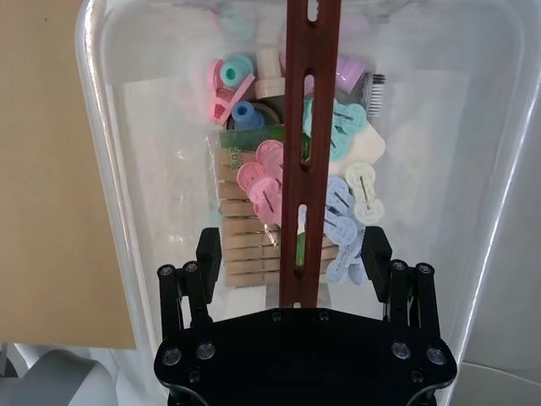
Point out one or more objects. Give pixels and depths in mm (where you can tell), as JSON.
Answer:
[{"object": "handle", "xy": [308, 101]}, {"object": "basket", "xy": [102, 127], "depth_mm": 156}]

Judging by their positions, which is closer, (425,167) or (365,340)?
(365,340)

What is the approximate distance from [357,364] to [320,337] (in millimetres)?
15

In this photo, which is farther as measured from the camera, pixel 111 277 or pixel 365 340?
pixel 111 277

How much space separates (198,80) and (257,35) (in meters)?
0.060

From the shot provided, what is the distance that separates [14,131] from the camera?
1.159ft

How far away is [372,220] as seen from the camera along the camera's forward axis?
286mm

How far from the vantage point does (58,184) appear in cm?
37.5

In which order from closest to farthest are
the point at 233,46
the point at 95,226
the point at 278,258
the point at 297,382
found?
1. the point at 297,382
2. the point at 233,46
3. the point at 278,258
4. the point at 95,226

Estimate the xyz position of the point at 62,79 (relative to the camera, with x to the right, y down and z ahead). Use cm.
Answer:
(-20.8, -12.4, 33.1)

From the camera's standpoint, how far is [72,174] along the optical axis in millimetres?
369

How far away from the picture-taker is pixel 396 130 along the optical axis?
293mm

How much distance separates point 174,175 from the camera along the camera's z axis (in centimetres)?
30.6

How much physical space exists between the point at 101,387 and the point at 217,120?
0.480m

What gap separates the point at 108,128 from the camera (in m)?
0.157

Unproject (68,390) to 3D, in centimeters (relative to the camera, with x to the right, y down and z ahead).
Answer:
(-28.8, 26.8, 47.1)

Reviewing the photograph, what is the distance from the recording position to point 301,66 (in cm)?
12.1

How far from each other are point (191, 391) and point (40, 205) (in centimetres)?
38.2
